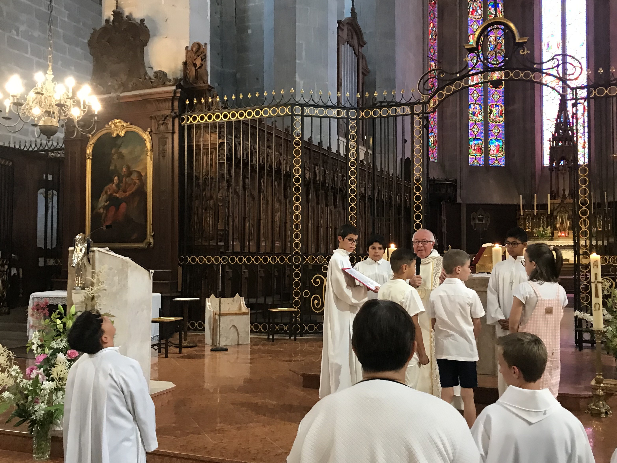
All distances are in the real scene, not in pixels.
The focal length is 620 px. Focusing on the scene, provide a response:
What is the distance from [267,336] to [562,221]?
10.5 m

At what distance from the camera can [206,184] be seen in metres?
10.1

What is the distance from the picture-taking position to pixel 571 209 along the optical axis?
55.1 feet

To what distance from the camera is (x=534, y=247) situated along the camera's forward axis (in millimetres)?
4266

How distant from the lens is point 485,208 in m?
19.9

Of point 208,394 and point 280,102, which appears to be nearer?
point 208,394

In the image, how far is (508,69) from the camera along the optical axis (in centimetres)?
827

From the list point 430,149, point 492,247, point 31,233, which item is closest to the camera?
point 492,247

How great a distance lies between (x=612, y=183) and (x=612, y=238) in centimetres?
146

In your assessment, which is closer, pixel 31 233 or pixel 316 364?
pixel 316 364

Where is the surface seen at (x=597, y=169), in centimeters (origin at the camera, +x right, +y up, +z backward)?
(892, 190, -1890)

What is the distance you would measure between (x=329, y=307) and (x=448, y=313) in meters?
1.29

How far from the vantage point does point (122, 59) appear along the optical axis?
1075 cm

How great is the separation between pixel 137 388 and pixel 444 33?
21350 mm

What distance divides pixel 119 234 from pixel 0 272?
10.2ft

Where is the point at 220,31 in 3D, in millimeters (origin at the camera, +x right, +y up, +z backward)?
(-2241, 5106, -16027)

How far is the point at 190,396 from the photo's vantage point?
6014 mm

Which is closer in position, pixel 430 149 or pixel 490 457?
pixel 490 457

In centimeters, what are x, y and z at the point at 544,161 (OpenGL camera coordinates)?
(800, 238, -2077)

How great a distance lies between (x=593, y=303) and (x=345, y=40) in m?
12.4

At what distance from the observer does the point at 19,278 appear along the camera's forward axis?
1241cm

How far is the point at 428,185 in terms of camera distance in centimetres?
1722

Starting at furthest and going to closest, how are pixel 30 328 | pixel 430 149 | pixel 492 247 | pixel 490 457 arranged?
pixel 430 149 → pixel 30 328 → pixel 492 247 → pixel 490 457
